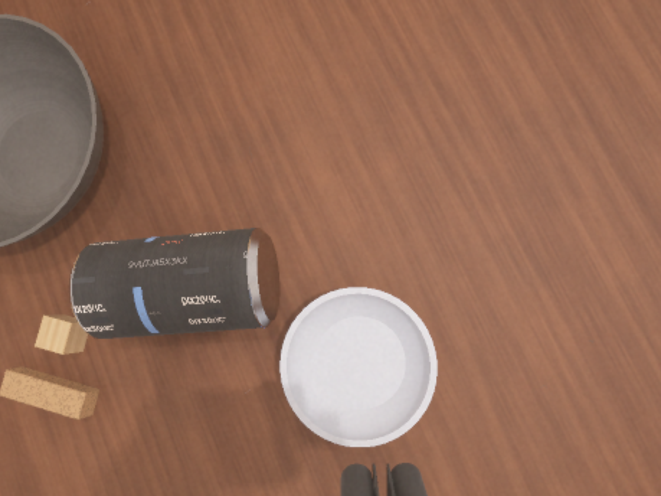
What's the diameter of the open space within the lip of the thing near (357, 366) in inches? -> 3.7
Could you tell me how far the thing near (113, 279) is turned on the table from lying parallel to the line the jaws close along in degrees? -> 3
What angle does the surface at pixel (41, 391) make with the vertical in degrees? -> 90
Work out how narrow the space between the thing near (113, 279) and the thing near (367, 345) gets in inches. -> 0.5
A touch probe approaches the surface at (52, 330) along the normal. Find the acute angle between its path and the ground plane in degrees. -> 90
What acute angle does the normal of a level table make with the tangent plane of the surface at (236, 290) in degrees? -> 74
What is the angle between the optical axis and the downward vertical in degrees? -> 10
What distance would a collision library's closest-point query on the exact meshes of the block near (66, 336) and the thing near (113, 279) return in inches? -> 1.0
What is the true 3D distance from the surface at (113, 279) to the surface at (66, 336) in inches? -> 3.2
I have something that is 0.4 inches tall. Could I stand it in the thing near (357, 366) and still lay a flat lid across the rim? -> Yep.
